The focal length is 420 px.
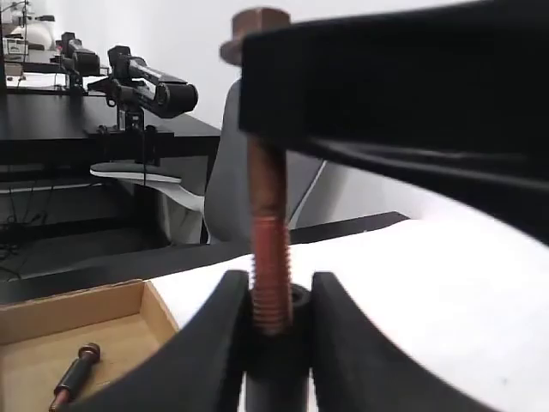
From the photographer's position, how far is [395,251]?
713mm

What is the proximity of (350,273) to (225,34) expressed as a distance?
1030 mm

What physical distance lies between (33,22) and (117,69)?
5.889ft

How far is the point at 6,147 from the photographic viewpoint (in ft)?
3.616

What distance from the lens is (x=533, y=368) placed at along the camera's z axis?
466mm

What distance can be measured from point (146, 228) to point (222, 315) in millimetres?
2235

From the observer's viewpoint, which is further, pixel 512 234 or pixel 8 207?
pixel 8 207

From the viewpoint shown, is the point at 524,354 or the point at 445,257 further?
the point at 445,257

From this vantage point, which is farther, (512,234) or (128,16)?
(128,16)

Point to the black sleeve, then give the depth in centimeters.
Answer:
(276, 364), 10.0 centimeters

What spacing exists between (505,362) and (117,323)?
1.392ft

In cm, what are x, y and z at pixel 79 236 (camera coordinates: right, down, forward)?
(-95.2, 23.7, 207.4)

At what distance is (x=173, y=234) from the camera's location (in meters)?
2.013

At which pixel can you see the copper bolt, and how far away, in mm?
(265, 189), 96 mm

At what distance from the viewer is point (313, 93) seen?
0.277 feet

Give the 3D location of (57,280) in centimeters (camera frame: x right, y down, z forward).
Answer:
(-26.7, 11.4, 52.6)

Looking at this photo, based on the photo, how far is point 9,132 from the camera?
3.847ft

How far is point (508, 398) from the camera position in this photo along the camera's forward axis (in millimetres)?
418

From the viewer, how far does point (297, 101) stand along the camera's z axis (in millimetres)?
84
